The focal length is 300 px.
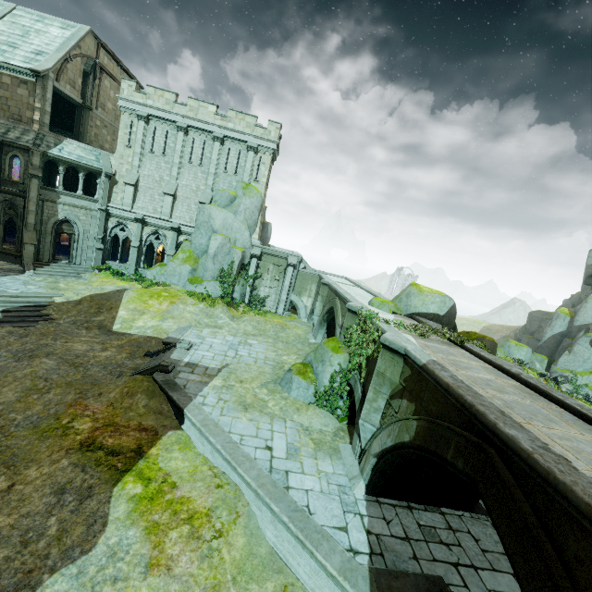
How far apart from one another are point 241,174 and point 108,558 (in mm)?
26629

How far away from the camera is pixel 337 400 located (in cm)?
1344

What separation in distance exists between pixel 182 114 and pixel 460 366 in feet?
93.9

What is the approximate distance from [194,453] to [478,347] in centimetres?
1153

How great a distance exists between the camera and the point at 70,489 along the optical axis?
339 inches

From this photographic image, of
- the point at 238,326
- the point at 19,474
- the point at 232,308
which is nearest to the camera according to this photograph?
the point at 19,474

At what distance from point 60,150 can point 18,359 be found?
18.4 meters

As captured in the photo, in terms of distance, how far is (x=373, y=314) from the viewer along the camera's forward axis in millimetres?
12336

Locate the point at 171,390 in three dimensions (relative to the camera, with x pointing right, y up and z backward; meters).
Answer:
(-5.25, -4.00, -12.50)

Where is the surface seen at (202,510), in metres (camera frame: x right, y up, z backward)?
(-2.74, -6.25, -8.64)

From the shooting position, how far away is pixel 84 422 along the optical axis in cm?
1091

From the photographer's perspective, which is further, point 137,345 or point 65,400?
point 137,345

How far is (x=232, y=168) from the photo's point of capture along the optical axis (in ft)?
88.8

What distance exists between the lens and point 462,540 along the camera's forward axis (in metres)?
8.77

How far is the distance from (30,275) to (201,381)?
62.9ft

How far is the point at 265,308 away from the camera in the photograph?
94.7ft

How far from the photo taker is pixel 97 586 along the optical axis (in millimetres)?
6656

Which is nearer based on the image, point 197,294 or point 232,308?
point 197,294

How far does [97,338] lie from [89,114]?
22625 mm

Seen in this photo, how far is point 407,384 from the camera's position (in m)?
8.71

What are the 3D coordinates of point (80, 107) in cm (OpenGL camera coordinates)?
(-1939, 1690, -2658)

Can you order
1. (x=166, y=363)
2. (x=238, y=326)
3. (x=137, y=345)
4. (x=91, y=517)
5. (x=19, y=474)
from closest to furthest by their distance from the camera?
1. (x=91, y=517)
2. (x=19, y=474)
3. (x=166, y=363)
4. (x=137, y=345)
5. (x=238, y=326)

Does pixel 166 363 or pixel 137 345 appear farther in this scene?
pixel 137 345
